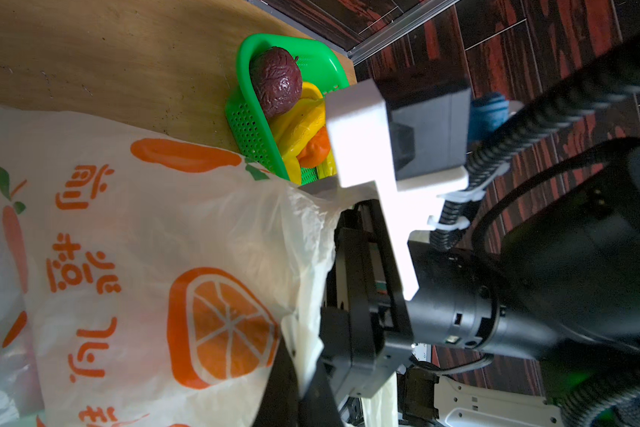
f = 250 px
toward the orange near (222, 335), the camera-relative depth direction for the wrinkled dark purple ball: closer
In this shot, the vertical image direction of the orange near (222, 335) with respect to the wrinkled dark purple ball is down.
